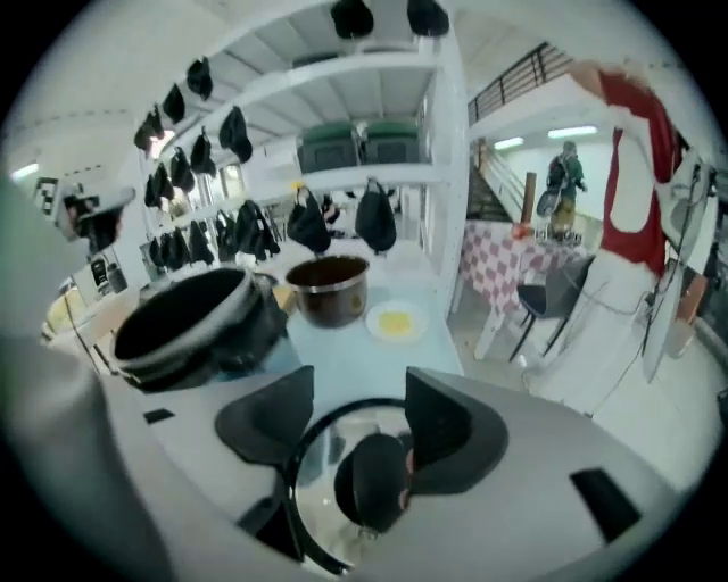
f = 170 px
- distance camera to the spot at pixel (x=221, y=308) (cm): 14.1
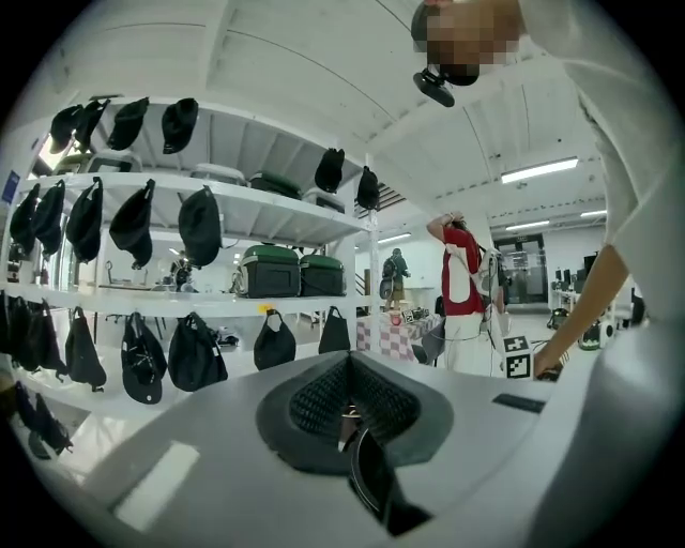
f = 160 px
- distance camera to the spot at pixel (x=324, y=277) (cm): 92.5
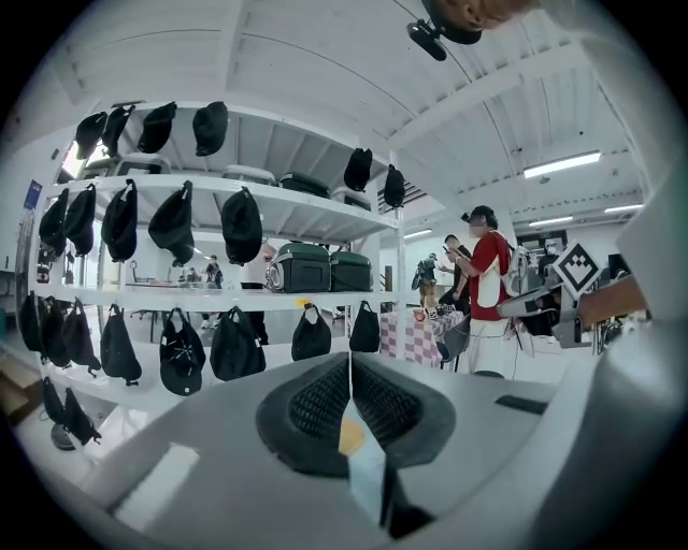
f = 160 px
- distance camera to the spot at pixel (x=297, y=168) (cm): 99.2
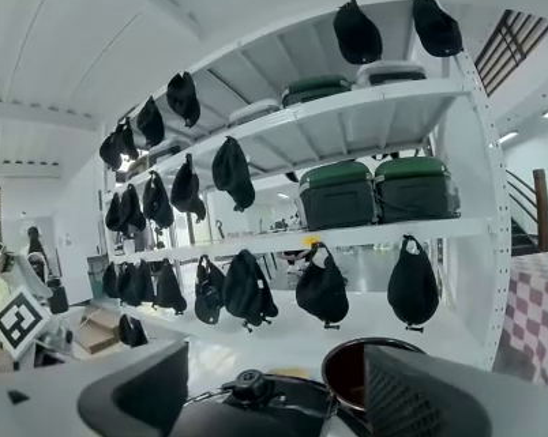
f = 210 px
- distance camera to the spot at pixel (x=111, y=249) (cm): 118.7
